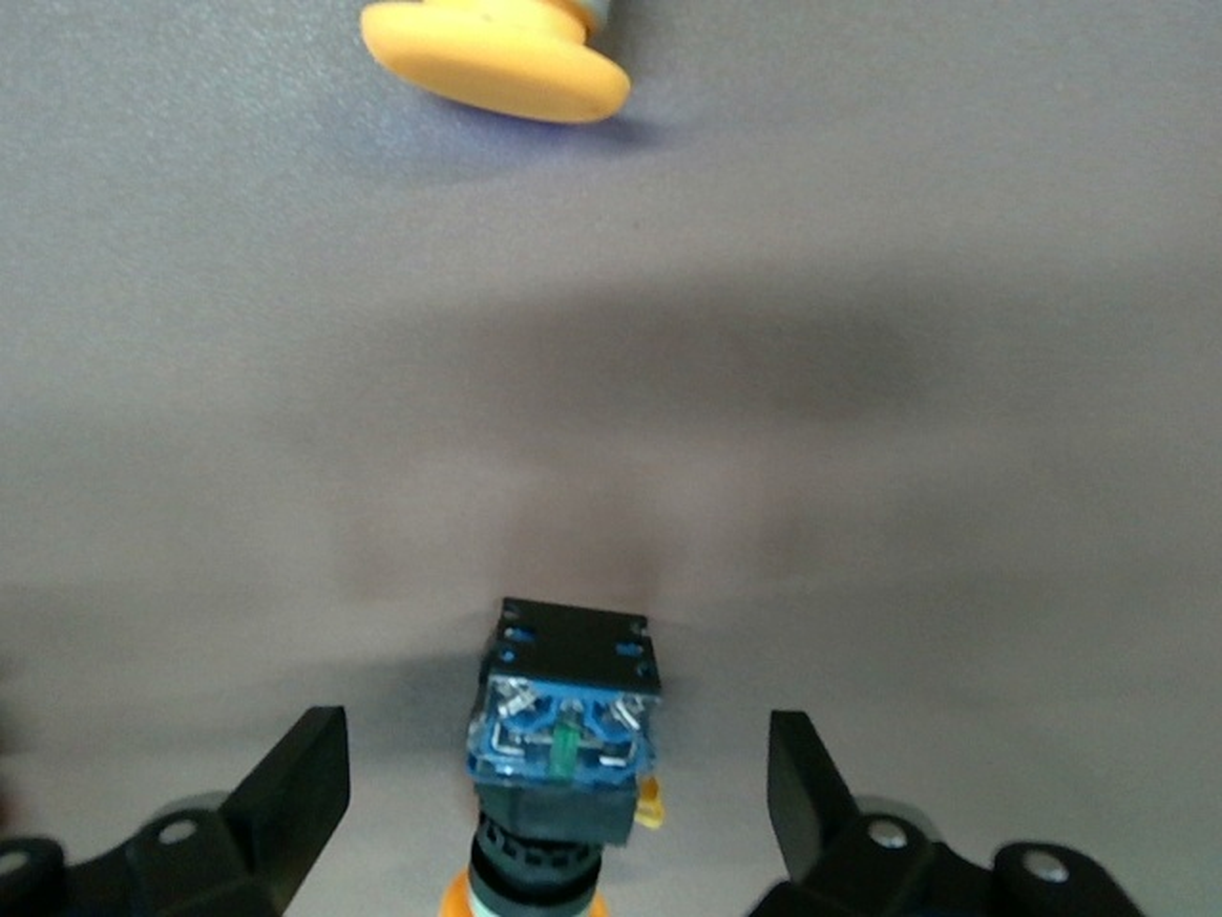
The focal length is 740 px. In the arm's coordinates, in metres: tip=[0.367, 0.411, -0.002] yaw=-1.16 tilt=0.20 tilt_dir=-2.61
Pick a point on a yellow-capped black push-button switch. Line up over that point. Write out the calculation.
Yellow-capped black push-button switch: at (562, 765)
Where the gripper would land: (567, 730)
Offset right in the picture ≈ 0.000 m
Offset up in the picture ≈ 0.010 m, ignoring height (the point only appears below the landing spot because of the viewpoint)
Picture right, in the arm's axes = (cos(yaw), sin(yaw)) = (cos(-1.16), sin(-1.16)) = (0.399, -0.917)
Picture up, in the arm's axes = (-sin(yaw), cos(yaw)) = (0.917, 0.399)
Move = offset right × picture right + offset up × picture up = 0.000 × (0.399, -0.917) + 0.010 × (0.917, 0.399) = (0.009, 0.004) m
New position = tip + move = (0.367, 0.411) + (0.009, 0.004) = (0.376, 0.415) m
Length of the move = √(0.009² + 0.004²) = 0.010 m
Already lined up (within 0.02 m)? 0.010 < 0.02, so yes
